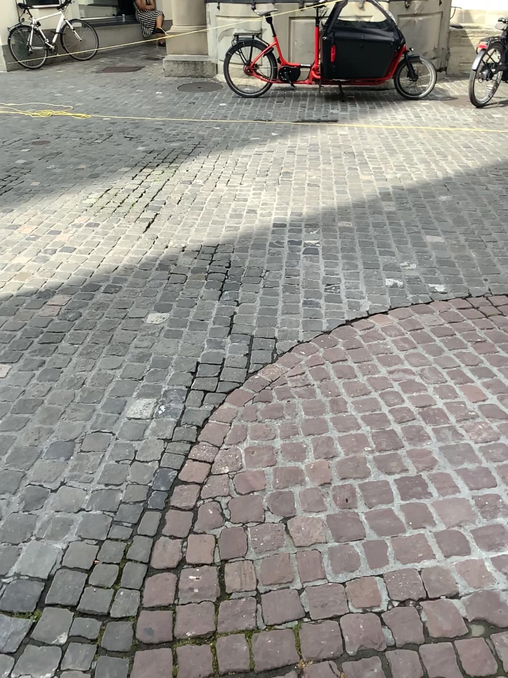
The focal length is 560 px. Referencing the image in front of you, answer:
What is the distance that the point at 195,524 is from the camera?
5.71 feet

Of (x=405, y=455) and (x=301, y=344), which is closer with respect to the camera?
(x=405, y=455)

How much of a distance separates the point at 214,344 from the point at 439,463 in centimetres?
113

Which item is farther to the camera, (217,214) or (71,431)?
(217,214)

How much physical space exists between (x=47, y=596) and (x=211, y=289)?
1.82 m

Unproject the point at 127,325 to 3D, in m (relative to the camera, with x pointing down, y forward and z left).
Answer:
(-0.03, 2.73, 0.61)

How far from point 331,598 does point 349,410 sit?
0.79 meters

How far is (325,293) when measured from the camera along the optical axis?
2990 mm

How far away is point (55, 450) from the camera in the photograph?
201 cm

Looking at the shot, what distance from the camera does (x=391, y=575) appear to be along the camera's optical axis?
1.55m

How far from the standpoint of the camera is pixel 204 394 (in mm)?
2279

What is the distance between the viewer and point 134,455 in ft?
6.54

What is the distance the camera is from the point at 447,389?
2244 mm

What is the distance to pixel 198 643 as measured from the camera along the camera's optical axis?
4.66ft

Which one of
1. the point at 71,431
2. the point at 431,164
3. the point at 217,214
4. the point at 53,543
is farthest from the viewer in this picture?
the point at 431,164

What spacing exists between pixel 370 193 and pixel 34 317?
268 centimetres

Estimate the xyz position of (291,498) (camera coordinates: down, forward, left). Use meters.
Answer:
(0.53, 1.80, -0.12)

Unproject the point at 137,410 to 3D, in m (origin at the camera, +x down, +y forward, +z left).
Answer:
(0.31, 2.20, 0.45)

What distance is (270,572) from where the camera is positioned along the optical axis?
5.20ft

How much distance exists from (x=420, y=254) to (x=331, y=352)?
1.23m

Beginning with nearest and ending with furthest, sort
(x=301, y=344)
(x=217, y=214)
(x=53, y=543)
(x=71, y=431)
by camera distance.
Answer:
(x=53, y=543)
(x=71, y=431)
(x=301, y=344)
(x=217, y=214)

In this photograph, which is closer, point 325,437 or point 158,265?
point 325,437

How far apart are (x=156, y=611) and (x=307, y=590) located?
0.41 meters
